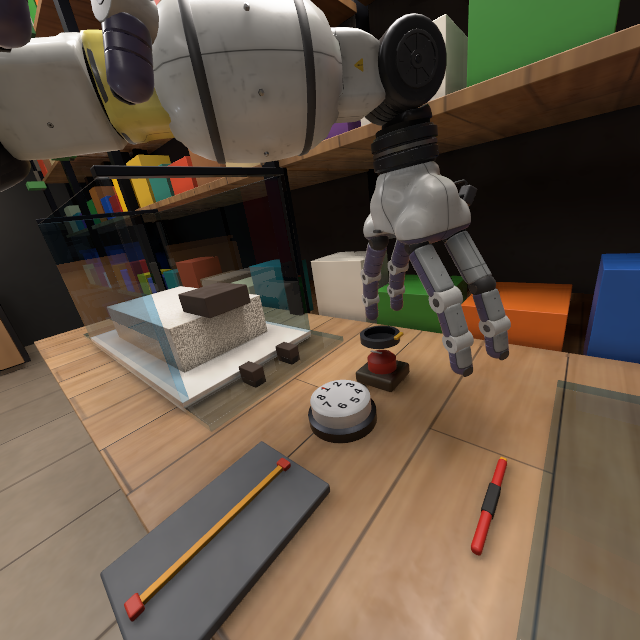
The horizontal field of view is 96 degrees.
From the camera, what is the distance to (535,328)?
0.608 meters

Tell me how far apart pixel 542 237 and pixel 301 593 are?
120.9cm

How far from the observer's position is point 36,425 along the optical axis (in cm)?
218.6

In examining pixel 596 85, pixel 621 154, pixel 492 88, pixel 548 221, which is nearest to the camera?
pixel 492 88

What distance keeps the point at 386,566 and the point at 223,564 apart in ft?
0.539

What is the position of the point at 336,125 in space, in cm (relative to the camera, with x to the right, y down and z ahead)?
(4.2, -49.8, 73.3)

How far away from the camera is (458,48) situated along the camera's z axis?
58.5 cm

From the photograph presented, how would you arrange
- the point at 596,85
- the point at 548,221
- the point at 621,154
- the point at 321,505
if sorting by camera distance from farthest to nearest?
the point at 548,221 → the point at 621,154 → the point at 596,85 → the point at 321,505

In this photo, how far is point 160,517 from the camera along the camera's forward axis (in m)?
0.367

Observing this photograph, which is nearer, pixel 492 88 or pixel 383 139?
pixel 383 139

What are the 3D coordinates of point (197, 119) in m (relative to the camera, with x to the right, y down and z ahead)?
(-0.116, -0.190, 0.271)

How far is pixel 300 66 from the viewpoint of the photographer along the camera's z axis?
0.264 m

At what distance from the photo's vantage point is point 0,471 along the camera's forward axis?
1.763 m

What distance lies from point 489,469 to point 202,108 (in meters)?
0.512

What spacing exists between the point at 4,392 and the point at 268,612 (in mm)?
4015

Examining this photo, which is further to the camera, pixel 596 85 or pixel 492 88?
pixel 596 85

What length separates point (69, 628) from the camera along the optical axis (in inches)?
38.49

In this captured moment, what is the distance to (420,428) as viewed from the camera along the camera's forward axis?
1.458ft

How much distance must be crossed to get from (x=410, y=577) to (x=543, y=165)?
1188 millimetres

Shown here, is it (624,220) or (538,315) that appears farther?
(624,220)

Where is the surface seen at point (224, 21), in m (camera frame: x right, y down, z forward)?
(-0.080, -0.250, 0.240)

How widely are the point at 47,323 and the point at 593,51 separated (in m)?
5.998

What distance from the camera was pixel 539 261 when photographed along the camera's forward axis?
1.029 meters
